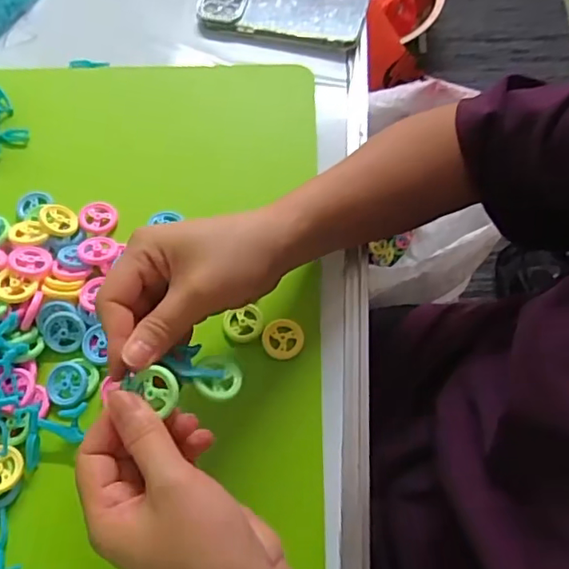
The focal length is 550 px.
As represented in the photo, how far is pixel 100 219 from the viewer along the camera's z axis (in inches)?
17.42

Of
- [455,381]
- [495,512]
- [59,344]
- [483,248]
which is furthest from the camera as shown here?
[483,248]

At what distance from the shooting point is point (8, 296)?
0.390 meters

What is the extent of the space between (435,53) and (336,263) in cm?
88.9

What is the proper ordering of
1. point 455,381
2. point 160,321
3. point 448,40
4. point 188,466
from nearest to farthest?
point 188,466 → point 160,321 → point 455,381 → point 448,40

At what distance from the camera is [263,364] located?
1.289 feet

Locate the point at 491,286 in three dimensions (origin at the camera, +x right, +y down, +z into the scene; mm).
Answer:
(346, 3, 929)

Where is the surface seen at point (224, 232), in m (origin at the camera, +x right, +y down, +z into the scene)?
(-0.036, -0.031, 0.330)

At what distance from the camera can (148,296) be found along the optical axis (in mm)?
335

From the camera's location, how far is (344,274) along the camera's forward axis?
43.4cm

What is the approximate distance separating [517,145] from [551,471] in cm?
22.2

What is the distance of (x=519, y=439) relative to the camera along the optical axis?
325 millimetres

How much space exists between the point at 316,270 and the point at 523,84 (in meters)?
0.212

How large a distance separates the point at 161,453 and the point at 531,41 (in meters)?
1.176

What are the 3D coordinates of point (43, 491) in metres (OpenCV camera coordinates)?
(-0.157, 0.135, 0.362)

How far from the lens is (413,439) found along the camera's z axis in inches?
17.78

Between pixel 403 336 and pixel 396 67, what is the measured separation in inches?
24.43

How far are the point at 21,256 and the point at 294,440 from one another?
0.238m

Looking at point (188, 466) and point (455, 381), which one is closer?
point (188, 466)

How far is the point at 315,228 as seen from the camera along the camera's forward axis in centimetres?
35.8

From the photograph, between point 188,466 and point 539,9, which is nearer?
point 188,466

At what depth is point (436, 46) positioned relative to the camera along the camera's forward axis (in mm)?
1150

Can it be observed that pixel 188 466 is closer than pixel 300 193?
Yes
